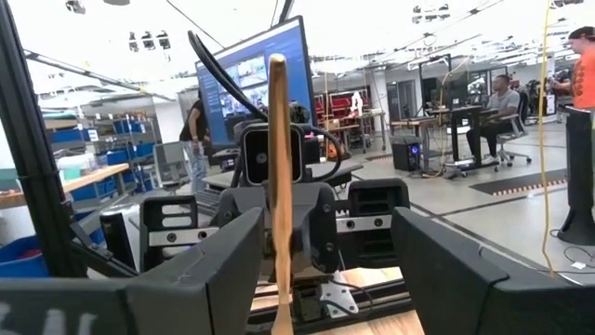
measured depth of the point at (576,200): 2.28 meters
the point at (24,295) observed depth: 0.04 meters
3D distance between the point at (228,101) and the point at (118,116): 4.52 meters
the point at (345,50) distance from lens: 4.91 meters
